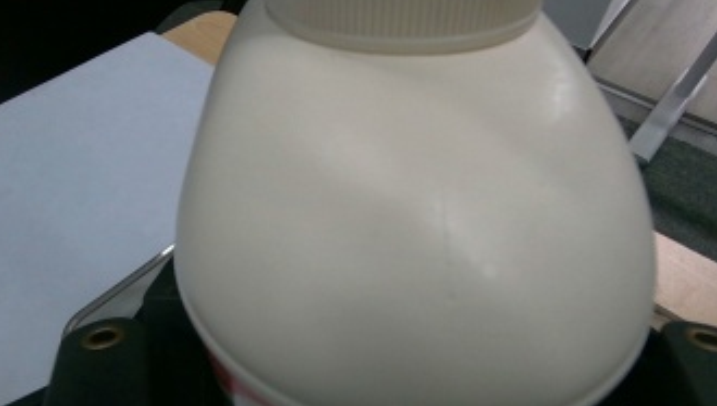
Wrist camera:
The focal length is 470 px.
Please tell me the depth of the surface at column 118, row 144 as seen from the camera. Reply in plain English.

Maybe 324 millimeters.

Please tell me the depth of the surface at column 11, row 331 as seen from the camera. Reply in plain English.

Maybe 233 millimeters.

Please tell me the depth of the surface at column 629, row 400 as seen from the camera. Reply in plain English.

Maybe 79 millimeters.

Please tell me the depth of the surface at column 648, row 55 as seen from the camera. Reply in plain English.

Maybe 1575 millimeters.

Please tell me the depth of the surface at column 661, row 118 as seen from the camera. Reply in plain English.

Maybe 1337 millimeters.

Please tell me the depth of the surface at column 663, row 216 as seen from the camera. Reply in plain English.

Maybe 1154 millimeters.

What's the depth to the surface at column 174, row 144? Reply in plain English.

It's roughly 328 millimeters from the lens.

